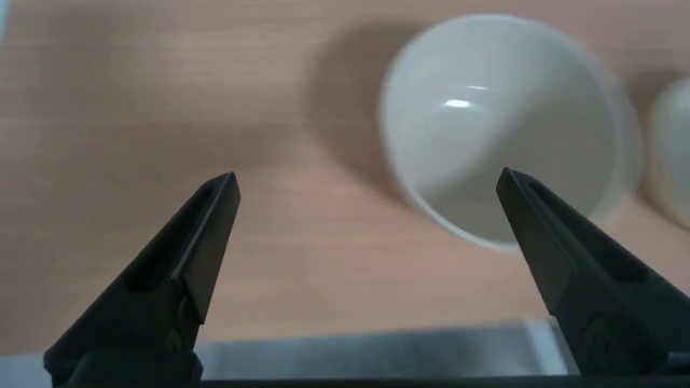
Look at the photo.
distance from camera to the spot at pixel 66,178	0.204 meters
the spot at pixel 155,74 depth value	0.230 meters
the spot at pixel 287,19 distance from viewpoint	0.256 meters
